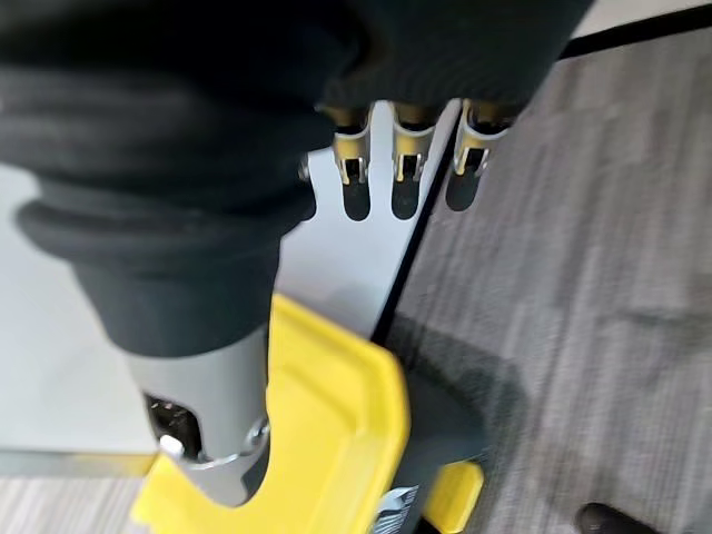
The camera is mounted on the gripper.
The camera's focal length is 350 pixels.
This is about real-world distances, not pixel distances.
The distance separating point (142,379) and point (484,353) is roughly 26.9 in.
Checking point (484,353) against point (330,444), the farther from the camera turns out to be point (484,353).
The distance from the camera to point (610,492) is 19.8 in.
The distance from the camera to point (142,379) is 3.0 in.
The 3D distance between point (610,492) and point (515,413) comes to 6.2 in.
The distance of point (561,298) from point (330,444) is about 20.3 in.
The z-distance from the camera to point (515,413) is 23.8 in.
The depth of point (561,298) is 24.7 in.
